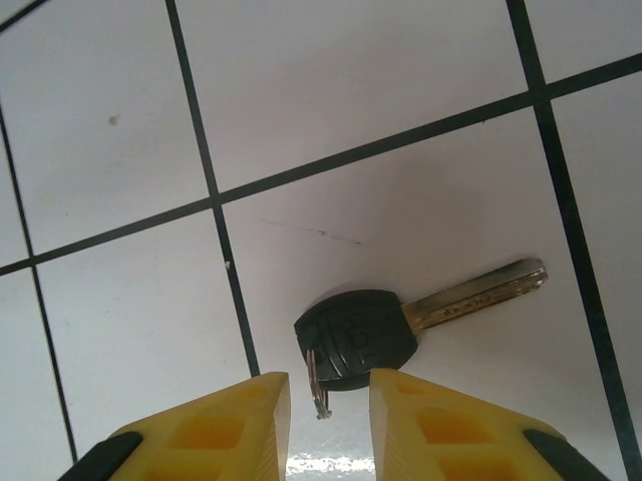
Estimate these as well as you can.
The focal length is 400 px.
which one closer to camera, the key at 356,339 or point 180,315?
A: the key at 356,339
B: point 180,315
Answer: A
I need to know: is point 265,48 nearer the camera than point 121,314 is?
A: Yes
B: No
Answer: A
Let me know the depth of point 156,191.
A: 144mm
B: 285mm
C: 72mm
D: 36mm
Answer: A
Can you tell how far point 154,373 is from the camera?
A: 75mm
B: 149mm
C: 38mm
Answer: B
